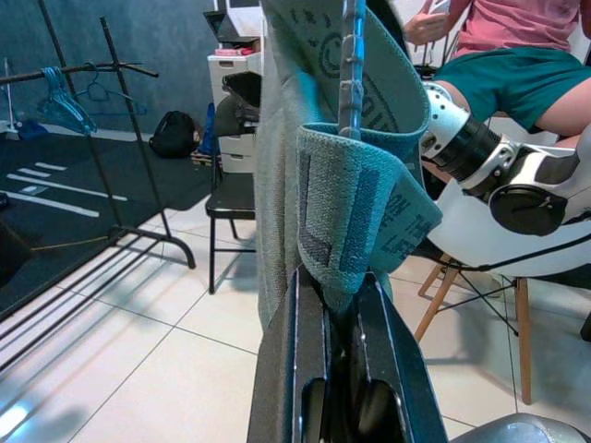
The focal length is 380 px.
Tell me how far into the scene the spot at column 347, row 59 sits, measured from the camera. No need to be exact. ~78 mm.
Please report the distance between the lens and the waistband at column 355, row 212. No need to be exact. ~69 mm.
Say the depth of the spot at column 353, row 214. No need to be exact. ~69 mm.
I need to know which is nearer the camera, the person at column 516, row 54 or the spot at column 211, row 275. The person at column 516, row 54.
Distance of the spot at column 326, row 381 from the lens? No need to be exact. ~65 mm.
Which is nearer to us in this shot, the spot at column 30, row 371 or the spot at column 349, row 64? The spot at column 349, row 64.
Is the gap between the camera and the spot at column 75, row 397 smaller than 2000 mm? Yes.
